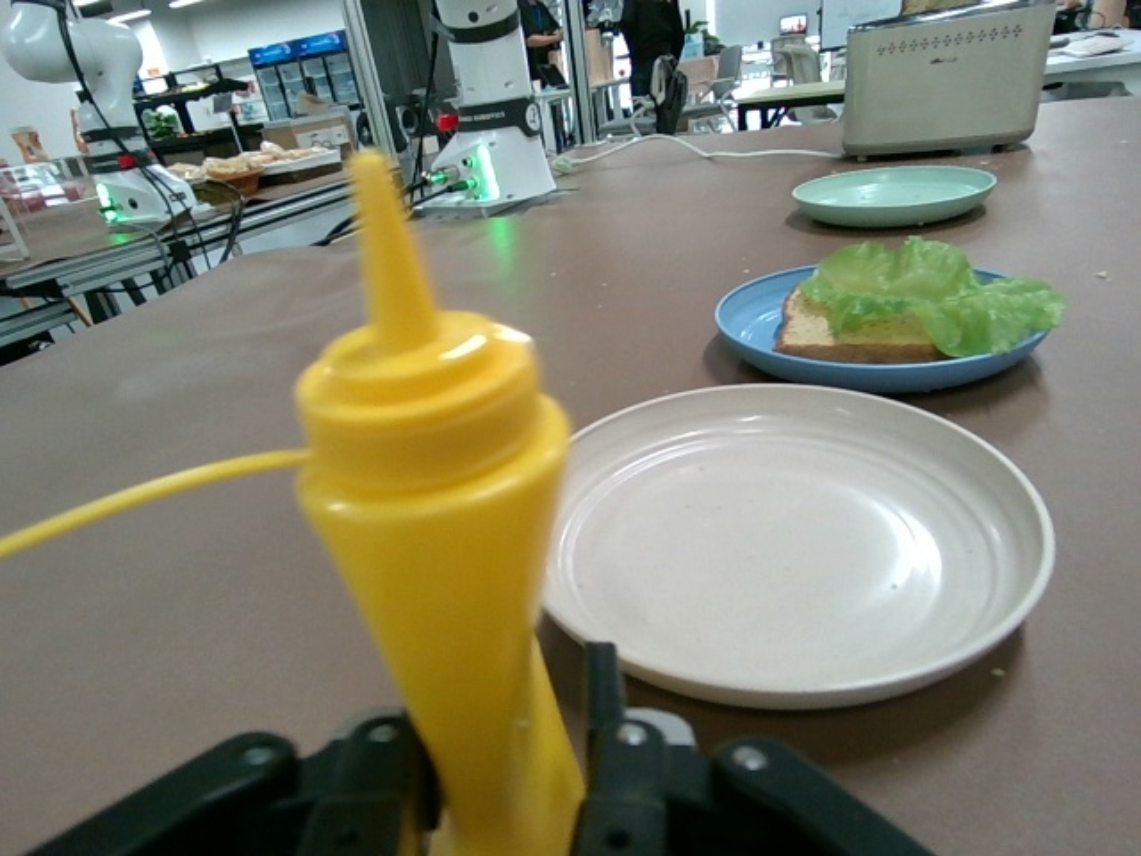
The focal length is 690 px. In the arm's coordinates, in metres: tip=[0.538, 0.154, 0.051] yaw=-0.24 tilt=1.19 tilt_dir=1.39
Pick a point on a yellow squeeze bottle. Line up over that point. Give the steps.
Yellow squeeze bottle: at (437, 502)
Spot straight below the gripper: (567, 825)
Offset right in the image: about 0.008 m (measured parallel to the ground, though from here the point appears left of the landing spot)
Offset up in the image: about -0.048 m (measured parallel to the ground, though from here the point appears above the landing spot)
Image right, in the arm's axes = (cos(yaw), sin(yaw)) = (cos(-0.24), sin(-0.24)) = (0.971, -0.238)
Image up, in the arm's axes = (-sin(yaw), cos(yaw)) = (0.238, 0.971)
Move = offset right * image right + offset up * image up = 0.008 * (0.971, -0.238) + (-0.048) * (0.238, 0.971) = (-0.004, -0.049) m
New position = tip + move = (0.538, 0.154) + (-0.004, -0.049) = (0.534, 0.105) m
Distance to move = sqrt((-0.004)^2 + (-0.049)^2) = 0.049 m
Already lined up (within 0.02 m)? 0.049 >= 0.02, so no
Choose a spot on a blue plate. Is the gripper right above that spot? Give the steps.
Blue plate: at (758, 321)
Spot straight below the gripper: (567, 825)
Offset right in the image: about 0.137 m
Offset up in the image: about 0.338 m
Image right, in the arm's axes = (cos(yaw), sin(yaw)) = (cos(-0.24), sin(-0.24)) = (0.971, -0.238)
Image up, in the arm's axes = (-sin(yaw), cos(yaw)) = (0.238, 0.971)
Move = offset right * image right + offset up * image up = 0.137 * (0.971, -0.238) + 0.338 * (0.238, 0.971) = (0.213, 0.296) m
New position = tip + move = (0.538, 0.154) + (0.213, 0.296) = (0.751, 0.450) m
Distance to move = sqrt(0.213^2 + 0.296^2) = 0.365 m
Lined up (within 0.02 m)? 0.365 >= 0.02, so no
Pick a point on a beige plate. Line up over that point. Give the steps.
Beige plate: at (803, 537)
Spot straight below the gripper: (567, 825)
Offset right in the image: about 0.097 m
Offset up in the image: about 0.107 m
Image right, in the arm's axes = (cos(yaw), sin(yaw)) = (cos(-0.24), sin(-0.24)) = (0.971, -0.238)
Image up, in the arm's axes = (-sin(yaw), cos(yaw)) = (0.238, 0.971)
Move = offset right * image right + offset up * image up = 0.097 * (0.971, -0.238) + 0.107 * (0.238, 0.971) = (0.120, 0.081) m
New position = tip + move = (0.538, 0.154) + (0.120, 0.081) = (0.658, 0.235) m
Distance to move = sqrt(0.120^2 + 0.081^2) = 0.145 m
Already lined up (within 0.02 m)? 0.145 >= 0.02, so no
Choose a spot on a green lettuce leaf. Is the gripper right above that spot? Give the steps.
Green lettuce leaf: at (927, 291)
Spot straight below the gripper: (567, 825)
Offset right in the image: about 0.226 m
Offset up in the image: about 0.286 m
Image right, in the arm's axes = (cos(yaw), sin(yaw)) = (cos(-0.24), sin(-0.24)) = (0.971, -0.238)
Image up, in the arm's axes = (-sin(yaw), cos(yaw)) = (0.238, 0.971)
Move = offset right * image right + offset up * image up = 0.226 * (0.971, -0.238) + 0.286 * (0.238, 0.971) = (0.288, 0.224) m
New position = tip + move = (0.538, 0.154) + (0.288, 0.224) = (0.826, 0.378) m
Distance to move = sqrt(0.288^2 + 0.224^2) = 0.365 m
Lined up (within 0.02 m)? 0.365 >= 0.02, so no
